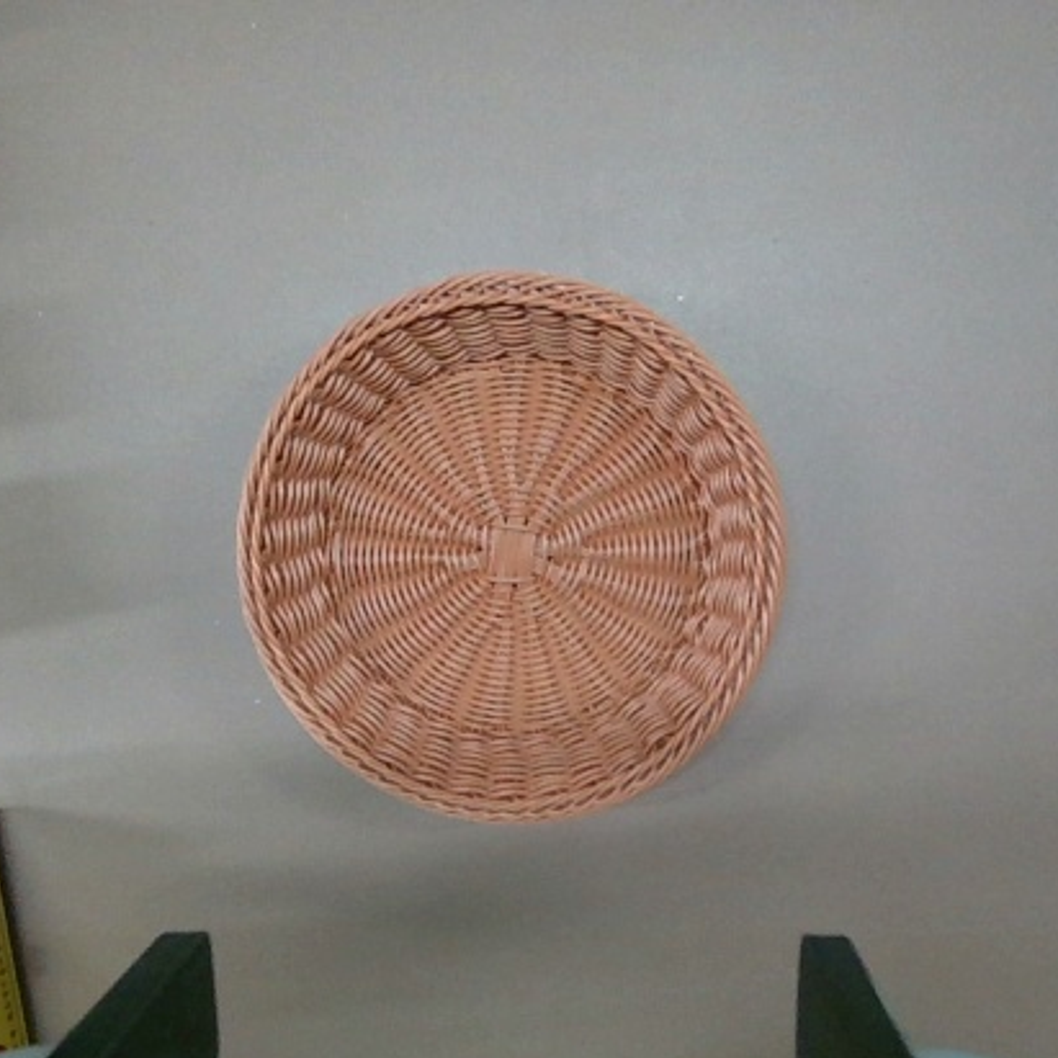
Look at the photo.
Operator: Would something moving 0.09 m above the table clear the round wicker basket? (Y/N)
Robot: Y
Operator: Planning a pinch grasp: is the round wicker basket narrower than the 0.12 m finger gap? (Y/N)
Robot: N
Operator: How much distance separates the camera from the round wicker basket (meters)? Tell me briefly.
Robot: That's 0.577 m.
